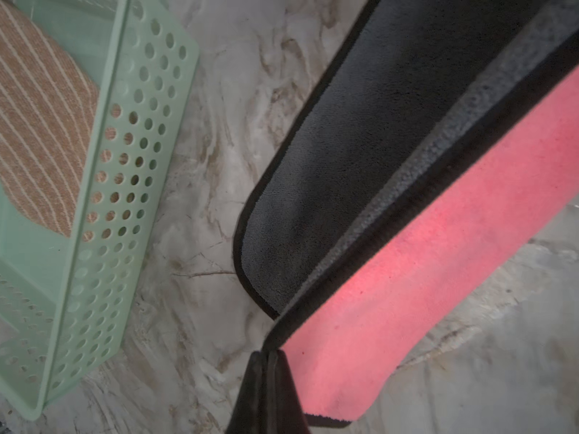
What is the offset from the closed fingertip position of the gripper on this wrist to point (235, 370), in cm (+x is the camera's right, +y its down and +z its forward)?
(-4.3, 8.1, 12.5)

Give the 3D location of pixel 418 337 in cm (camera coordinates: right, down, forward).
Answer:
(9.0, 8.0, 17.8)

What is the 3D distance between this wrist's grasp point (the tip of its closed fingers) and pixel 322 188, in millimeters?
123

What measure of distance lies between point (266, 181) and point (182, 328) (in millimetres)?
159

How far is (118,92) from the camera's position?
144 millimetres

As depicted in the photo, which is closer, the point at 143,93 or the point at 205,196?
the point at 143,93

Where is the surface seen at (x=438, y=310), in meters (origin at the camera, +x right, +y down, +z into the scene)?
(0.099, 0.059, 0.172)

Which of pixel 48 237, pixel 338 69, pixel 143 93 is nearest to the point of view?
pixel 143 93

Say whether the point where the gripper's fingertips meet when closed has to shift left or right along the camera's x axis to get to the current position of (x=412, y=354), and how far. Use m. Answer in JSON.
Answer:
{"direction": "right", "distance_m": 0.097}

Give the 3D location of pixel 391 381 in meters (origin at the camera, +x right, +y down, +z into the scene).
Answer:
(0.076, 0.116, 0.188)

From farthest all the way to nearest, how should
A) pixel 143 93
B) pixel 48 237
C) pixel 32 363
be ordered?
pixel 48 237
pixel 32 363
pixel 143 93

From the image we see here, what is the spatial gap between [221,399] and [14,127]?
305 millimetres

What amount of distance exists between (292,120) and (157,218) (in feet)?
0.505

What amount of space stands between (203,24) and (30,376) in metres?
0.330

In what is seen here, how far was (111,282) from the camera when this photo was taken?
0.201m

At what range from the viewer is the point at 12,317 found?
231mm

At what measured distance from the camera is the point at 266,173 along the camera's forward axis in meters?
0.200

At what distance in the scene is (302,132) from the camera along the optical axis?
0.190m

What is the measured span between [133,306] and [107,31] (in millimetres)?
260

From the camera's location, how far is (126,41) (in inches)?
5.40

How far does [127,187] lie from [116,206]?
1.6 centimetres

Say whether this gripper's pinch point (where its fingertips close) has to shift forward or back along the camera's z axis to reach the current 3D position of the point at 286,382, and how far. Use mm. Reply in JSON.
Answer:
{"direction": "back", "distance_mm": 20}

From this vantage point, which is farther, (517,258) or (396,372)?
(396,372)

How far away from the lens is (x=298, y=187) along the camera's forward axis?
0.632ft

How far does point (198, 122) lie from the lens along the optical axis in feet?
0.697

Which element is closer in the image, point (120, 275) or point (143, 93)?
point (143, 93)

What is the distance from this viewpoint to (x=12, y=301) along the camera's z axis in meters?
0.244
